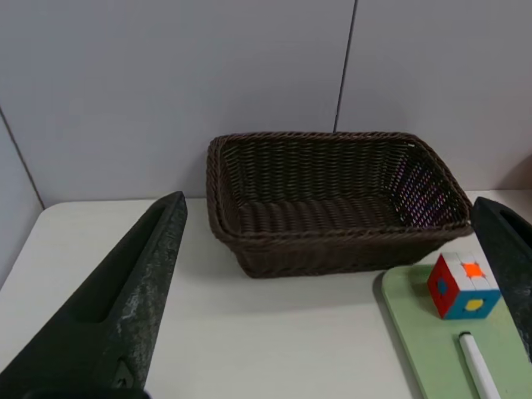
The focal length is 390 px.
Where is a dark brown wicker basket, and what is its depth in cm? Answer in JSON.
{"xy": [334, 202], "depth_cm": 56.5}
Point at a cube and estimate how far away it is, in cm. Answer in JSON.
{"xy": [464, 290], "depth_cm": 40.2}
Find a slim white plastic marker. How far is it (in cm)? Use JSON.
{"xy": [474, 360], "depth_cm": 38.7}
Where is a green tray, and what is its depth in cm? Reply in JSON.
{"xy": [430, 333], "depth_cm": 42.2}
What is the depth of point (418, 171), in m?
0.529
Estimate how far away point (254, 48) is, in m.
0.446
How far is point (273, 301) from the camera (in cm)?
44.2
